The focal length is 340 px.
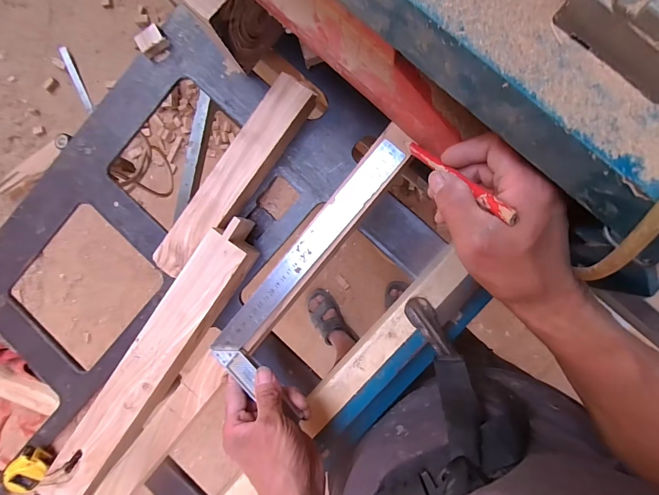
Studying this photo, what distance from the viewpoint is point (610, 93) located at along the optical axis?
0.156 m

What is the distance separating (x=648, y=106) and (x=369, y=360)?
34.7 centimetres

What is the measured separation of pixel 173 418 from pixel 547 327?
0.412m

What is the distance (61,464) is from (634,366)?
2.137 ft

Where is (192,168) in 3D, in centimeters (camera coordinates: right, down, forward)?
(-29.9, -17.1, 74.8)

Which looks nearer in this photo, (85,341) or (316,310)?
(316,310)

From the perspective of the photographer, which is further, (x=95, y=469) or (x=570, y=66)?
(x=95, y=469)

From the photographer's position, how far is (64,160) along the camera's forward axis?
20.79 inches

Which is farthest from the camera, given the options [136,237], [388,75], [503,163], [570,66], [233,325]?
[136,237]

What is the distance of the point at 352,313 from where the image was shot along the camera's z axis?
50.79 inches

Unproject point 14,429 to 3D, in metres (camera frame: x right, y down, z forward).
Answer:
(-1.465, 0.844, 1.598)

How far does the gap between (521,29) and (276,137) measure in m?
0.334

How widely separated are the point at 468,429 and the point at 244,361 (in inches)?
9.28

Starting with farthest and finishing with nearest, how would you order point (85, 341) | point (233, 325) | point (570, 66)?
point (85, 341) > point (233, 325) > point (570, 66)

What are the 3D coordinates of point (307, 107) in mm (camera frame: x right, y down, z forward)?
(-29, -183, 449)

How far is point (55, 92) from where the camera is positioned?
145.1 cm

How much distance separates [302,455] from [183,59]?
530 mm

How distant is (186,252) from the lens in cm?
46.1

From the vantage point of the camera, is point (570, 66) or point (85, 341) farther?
point (85, 341)

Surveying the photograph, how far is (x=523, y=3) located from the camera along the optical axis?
0.160 metres

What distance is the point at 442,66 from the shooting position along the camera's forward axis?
19.1 cm

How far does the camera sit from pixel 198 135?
0.747m

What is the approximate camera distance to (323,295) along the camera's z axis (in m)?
1.253
